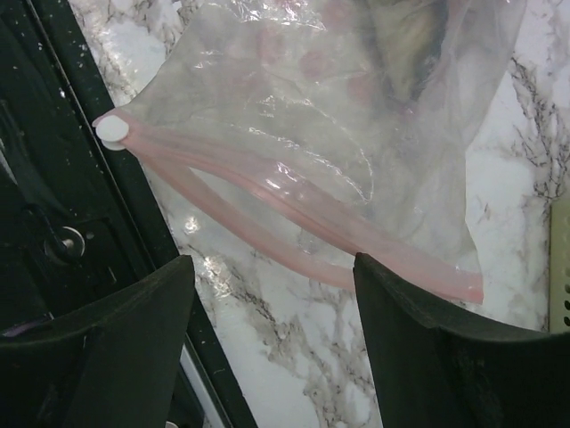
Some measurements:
Q: Robot self-check: advance 7cm in gripper direction; still short of the bag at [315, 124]? Reply YES or NO.
A: YES
Q: Which side would I find the white slider on relative to my fingers, left or right?
A: left
Q: Does the end effector have to travel left to line up with the bag? Reply YES or NO.
A: NO
